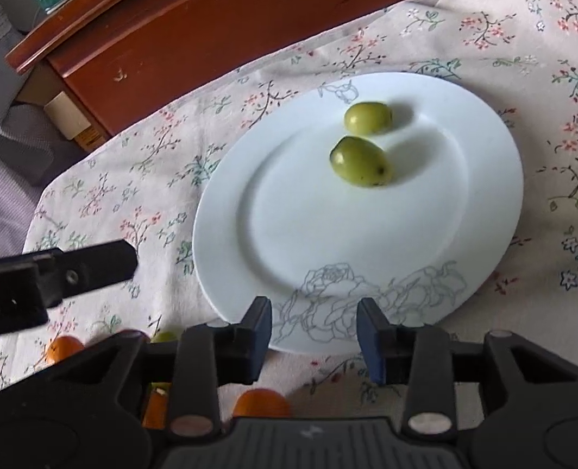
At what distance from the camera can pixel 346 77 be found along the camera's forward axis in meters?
0.285

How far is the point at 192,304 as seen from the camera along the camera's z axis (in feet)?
0.819

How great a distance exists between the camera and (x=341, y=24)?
0.339 m

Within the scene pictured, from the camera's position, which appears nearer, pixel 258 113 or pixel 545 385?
pixel 545 385

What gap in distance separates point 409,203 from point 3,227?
24.62 inches

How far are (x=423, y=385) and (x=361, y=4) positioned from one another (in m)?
0.350

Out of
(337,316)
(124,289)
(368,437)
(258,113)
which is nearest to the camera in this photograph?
(368,437)

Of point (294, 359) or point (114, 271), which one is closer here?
point (114, 271)

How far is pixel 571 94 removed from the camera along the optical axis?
0.206 meters

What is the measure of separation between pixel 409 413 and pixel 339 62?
32.3 centimetres

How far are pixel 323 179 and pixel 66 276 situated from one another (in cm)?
16.6

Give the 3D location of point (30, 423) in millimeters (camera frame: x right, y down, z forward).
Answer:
(-43, 32, 52)

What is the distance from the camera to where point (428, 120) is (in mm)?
240

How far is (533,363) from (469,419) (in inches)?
3.17

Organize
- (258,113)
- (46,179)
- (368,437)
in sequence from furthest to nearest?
(46,179) → (258,113) → (368,437)

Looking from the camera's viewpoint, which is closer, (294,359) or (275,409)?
(275,409)

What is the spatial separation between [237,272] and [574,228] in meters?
0.186

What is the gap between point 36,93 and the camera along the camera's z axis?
52.5cm

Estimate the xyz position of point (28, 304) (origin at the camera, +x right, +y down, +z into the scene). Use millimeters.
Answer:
(-86, 24, 112)

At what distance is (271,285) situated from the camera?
0.730 ft

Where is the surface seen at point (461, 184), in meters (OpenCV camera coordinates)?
(0.094, -0.027, 0.206)

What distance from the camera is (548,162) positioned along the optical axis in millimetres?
193

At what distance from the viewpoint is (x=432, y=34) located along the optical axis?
0.291 m
